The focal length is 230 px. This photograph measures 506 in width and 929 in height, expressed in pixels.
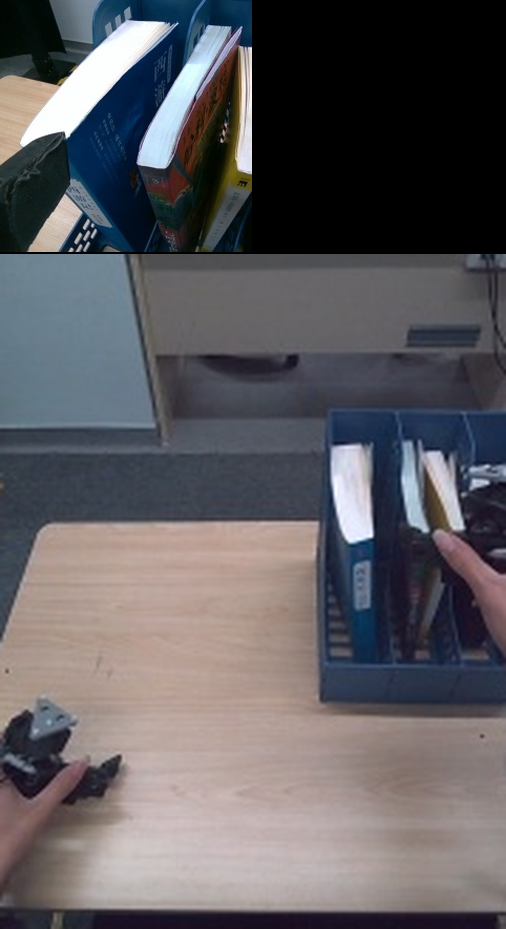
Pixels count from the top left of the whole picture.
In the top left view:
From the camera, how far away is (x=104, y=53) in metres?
0.196

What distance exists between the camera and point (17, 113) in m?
0.543

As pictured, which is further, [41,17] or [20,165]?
[41,17]

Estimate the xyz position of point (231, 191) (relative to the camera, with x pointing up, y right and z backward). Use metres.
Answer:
(-0.044, 0.070, -0.145)

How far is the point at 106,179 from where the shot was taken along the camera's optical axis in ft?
0.589

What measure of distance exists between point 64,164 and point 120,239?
18.1 centimetres

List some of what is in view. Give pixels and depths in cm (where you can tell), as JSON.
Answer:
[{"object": "yellow book", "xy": [246, 157], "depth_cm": 13.0}, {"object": "red-and-orange paperback book", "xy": [182, 157]}]

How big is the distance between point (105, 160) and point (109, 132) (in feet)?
0.068

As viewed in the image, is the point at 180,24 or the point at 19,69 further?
the point at 19,69

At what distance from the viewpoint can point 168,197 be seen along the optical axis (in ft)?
0.437

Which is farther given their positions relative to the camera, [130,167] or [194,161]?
[130,167]

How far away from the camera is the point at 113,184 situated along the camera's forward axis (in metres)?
0.191

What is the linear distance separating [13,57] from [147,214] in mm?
1895

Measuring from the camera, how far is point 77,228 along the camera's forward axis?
26.3 centimetres

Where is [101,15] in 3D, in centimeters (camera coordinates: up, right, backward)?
(9.5, -2.1, -19.9)

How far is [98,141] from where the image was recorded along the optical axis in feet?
0.534

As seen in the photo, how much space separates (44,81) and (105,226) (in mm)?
1566

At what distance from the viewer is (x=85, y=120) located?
145mm
